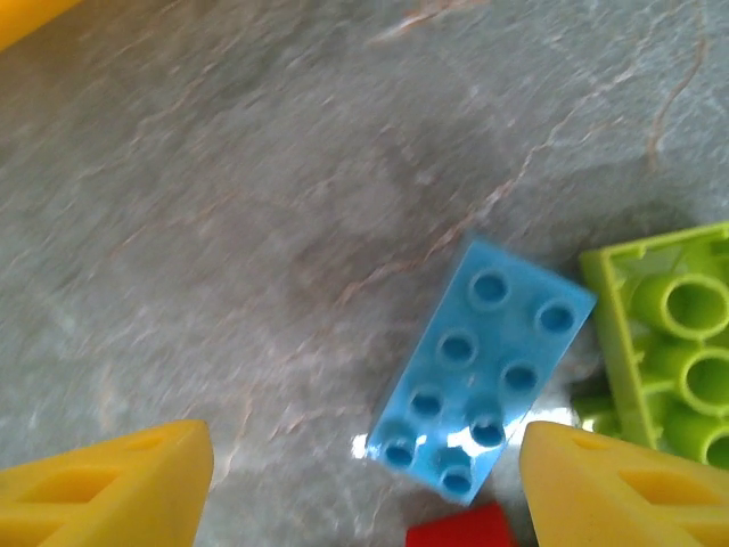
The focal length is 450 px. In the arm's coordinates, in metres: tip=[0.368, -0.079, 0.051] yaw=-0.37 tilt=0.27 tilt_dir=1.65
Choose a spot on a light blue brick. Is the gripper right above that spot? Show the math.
Light blue brick: pixel (484, 365)
Where the gripper would land: (382, 363)
Offset right in the image ≈ 0.026 m
Offset up in the image ≈ 0.009 m
Image right, in the arm's axes = (cos(yaw), sin(yaw)) = (cos(-0.37), sin(-0.37)) = (0.932, -0.362)
Image up, in the arm's axes = (-sin(yaw), cos(yaw)) = (0.362, 0.932)
Move = offset right * image right + offset up * image up = 0.026 * (0.932, -0.362) + 0.009 * (0.362, 0.932) = (0.027, -0.001) m
New position = tip + move = (0.368, -0.079) + (0.027, -0.001) = (0.395, -0.080) m
Distance to move = sqrt(0.027^2 + (-0.001)^2) = 0.027 m
Lined up (within 0.02 m)? 0.027 >= 0.02, so no
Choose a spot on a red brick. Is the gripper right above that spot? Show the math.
Red brick: pixel (461, 530)
Where the gripper would land: (382, 363)
Offset right in the image ≈ 0.023 m
Offset up in the image ≈ -0.051 m
Image right, in the arm's axes = (cos(yaw), sin(yaw)) = (cos(-0.37), sin(-0.37)) = (0.932, -0.362)
Image up, in the arm's axes = (-sin(yaw), cos(yaw)) = (0.362, 0.932)
Move = offset right * image right + offset up * image up = 0.023 * (0.932, -0.362) + (-0.051) * (0.362, 0.932) = (0.003, -0.056) m
New position = tip + move = (0.368, -0.079) + (0.003, -0.056) = (0.371, -0.135) m
Distance to move = sqrt(0.003^2 + (-0.056)^2) = 0.056 m
Lined up (within 0.02 m)? 0.056 >= 0.02, so no
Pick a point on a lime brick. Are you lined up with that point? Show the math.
Lime brick: pixel (672, 342)
Where the gripper would land: (382, 363)
Offset right in the image ≈ 0.069 m
Offset up in the image ≈ 0.015 m
Image right, in the arm's axes = (cos(yaw), sin(yaw)) = (cos(-0.37), sin(-0.37)) = (0.932, -0.362)
Image up, in the arm's axes = (-sin(yaw), cos(yaw)) = (0.362, 0.932)
Move = offset right * image right + offset up * image up = 0.069 * (0.932, -0.362) + 0.015 * (0.362, 0.932) = (0.070, -0.011) m
New position = tip + move = (0.368, -0.079) + (0.070, -0.011) = (0.438, -0.090) m
Distance to move = sqrt(0.070^2 + (-0.011)^2) = 0.071 m
Lined up (within 0.02 m)? 0.071 >= 0.02, so no
